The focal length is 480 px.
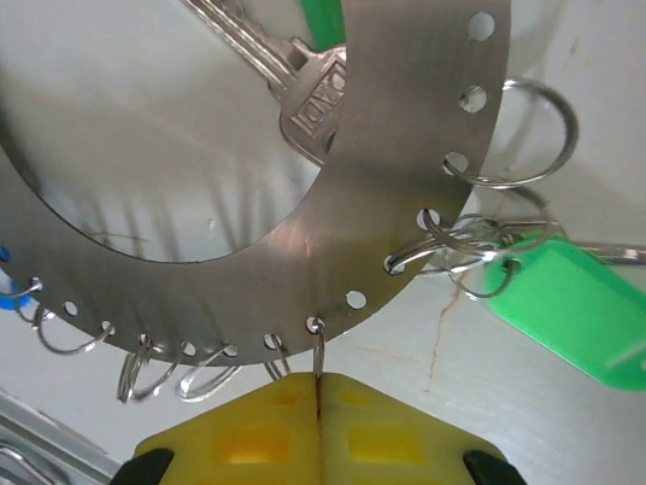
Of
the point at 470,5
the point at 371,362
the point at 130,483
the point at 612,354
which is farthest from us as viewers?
the point at 371,362

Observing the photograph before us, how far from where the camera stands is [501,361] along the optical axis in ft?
0.374

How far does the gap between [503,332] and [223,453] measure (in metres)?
0.070

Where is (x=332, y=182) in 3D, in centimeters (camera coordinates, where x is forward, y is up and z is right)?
(9.5, 1.2, 0.2)

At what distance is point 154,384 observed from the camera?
0.142 m

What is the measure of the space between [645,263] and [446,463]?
0.066 m

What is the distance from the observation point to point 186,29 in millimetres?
96

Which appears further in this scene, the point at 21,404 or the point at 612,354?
the point at 21,404

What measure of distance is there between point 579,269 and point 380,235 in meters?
0.040

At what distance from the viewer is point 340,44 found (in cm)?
8.9

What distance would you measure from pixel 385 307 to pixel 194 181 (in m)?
0.054

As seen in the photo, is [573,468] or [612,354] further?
[573,468]

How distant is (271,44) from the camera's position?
0.094m

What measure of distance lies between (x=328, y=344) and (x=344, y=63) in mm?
68

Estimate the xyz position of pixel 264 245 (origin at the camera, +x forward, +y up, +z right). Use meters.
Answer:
(0.104, -0.001, -0.013)

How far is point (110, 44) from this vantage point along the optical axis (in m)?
0.100

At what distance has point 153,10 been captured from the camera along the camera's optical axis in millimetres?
96

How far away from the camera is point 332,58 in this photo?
90 mm

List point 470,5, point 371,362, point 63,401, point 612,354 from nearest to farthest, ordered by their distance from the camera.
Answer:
point 470,5, point 612,354, point 371,362, point 63,401

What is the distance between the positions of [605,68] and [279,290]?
77mm

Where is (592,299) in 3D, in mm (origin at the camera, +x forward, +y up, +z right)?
(97, -12, 55)

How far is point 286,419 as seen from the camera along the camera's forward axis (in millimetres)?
73

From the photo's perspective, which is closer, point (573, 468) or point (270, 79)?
point (270, 79)
